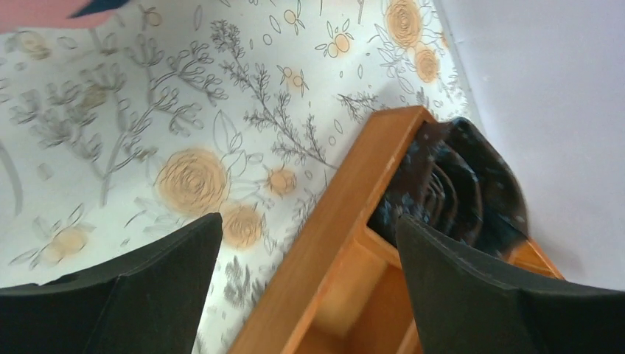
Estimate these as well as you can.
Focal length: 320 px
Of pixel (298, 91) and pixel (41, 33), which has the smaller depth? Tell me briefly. Pixel (41, 33) sits closer.
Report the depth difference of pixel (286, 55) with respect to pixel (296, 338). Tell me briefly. 1.2 inches more distance.
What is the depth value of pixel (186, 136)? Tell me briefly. Pixel (186, 136) sits about 7.1 inches away.
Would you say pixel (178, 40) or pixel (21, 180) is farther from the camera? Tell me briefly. Pixel (178, 40) is further.
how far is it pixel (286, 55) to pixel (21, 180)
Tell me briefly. That's roughly 6.1 inches.
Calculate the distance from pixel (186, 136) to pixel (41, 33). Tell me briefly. Best guess: 3.0 inches.
